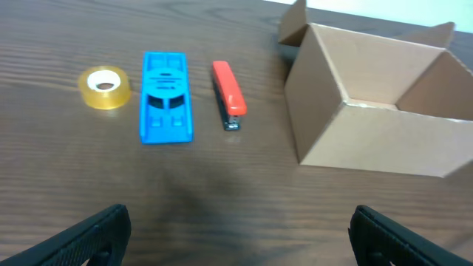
<question>If the camera swivels sideways, in which direction, left or right, does the yellow tape roll get centred before it is lost?</question>
<answer>Left</answer>
<question>Suppose a robot drags the yellow tape roll a little to the left. Relative to the image, is that toward the centre or away from the centre?</question>
<answer>Away from the centre</answer>
